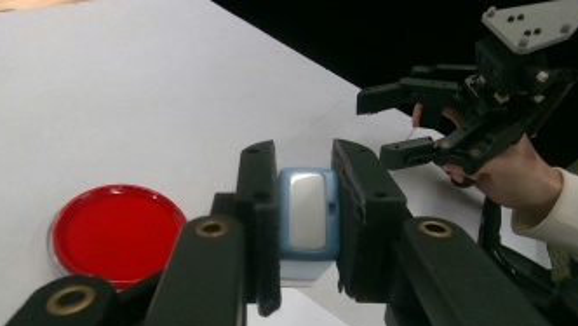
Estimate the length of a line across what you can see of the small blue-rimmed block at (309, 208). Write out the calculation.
Actual size ≈ 2.5 cm
Edge pixels: (309, 168), (309, 258)
Apparent size = 258 − 168 = 90 px
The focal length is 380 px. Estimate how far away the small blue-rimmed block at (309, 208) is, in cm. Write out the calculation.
Distance from the camera = focal length × actual size / apparent size = 380 × 2.5 / 90 = 10.6 cm
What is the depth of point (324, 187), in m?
0.103
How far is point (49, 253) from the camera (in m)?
0.205
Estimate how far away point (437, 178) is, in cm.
41.4
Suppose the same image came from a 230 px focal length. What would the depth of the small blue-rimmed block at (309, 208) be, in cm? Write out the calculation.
Distance from the camera = focal length × actual size / apparent size = 230 × 2.5 / 90 = 6.4 cm
